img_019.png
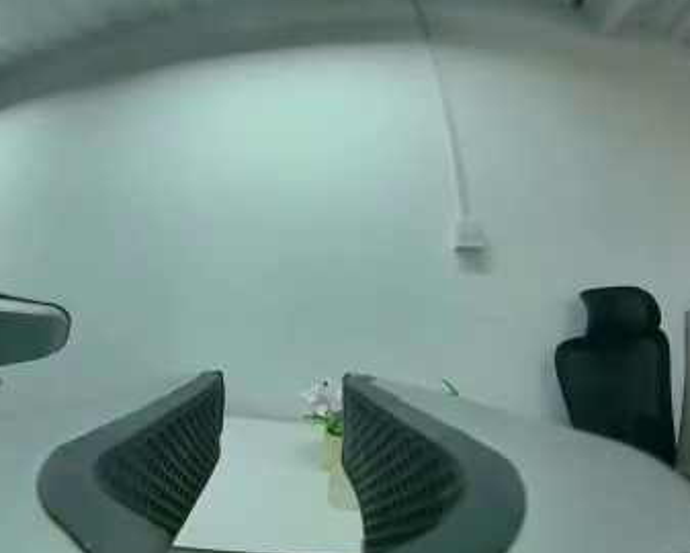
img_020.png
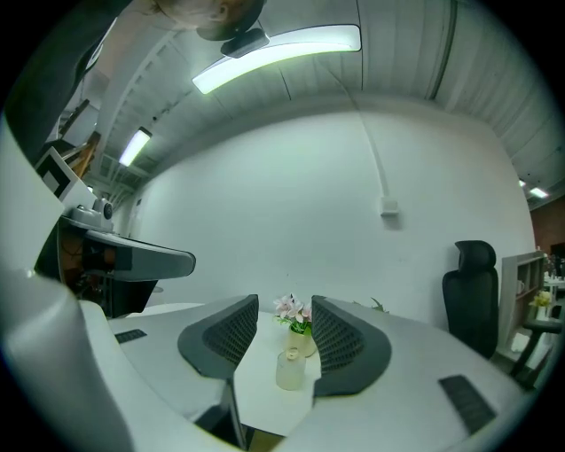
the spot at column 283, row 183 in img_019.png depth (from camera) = 94.3 cm
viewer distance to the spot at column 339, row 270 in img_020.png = 56.9 cm
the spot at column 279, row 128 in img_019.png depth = 96.4 cm
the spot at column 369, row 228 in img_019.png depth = 93.6 cm
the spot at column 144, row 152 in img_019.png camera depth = 93.8 cm
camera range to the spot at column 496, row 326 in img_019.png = 91.7 cm
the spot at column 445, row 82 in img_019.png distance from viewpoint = 100.5 cm
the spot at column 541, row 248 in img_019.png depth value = 94.9 cm
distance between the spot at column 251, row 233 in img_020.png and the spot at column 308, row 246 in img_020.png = 33.2 cm
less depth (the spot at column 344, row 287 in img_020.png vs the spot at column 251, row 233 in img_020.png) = the spot at column 344, row 287 in img_020.png
